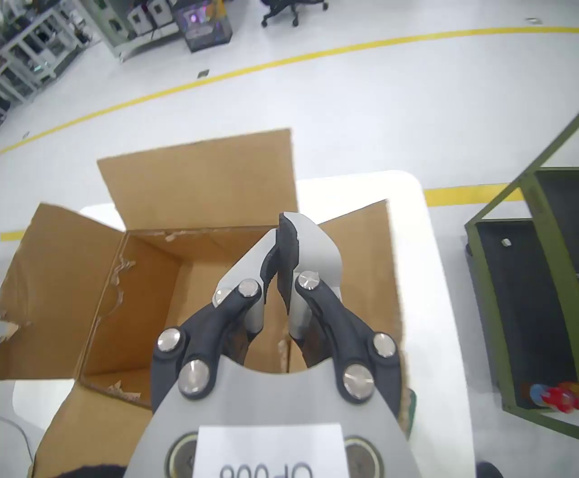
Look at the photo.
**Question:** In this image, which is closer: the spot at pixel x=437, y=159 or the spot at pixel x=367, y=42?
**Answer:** spot at pixel x=437, y=159

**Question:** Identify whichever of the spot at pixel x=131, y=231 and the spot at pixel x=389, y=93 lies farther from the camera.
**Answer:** spot at pixel x=389, y=93

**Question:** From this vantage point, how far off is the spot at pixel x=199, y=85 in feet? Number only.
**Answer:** 6

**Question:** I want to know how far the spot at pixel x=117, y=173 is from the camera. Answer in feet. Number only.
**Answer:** 1

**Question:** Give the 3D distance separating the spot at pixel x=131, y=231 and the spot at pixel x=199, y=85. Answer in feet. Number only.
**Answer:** 7

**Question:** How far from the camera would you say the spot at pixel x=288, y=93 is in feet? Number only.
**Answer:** 5

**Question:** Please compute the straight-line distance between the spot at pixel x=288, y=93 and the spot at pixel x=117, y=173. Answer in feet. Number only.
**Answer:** 5

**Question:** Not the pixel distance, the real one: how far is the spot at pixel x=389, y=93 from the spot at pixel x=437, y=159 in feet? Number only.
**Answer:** 2

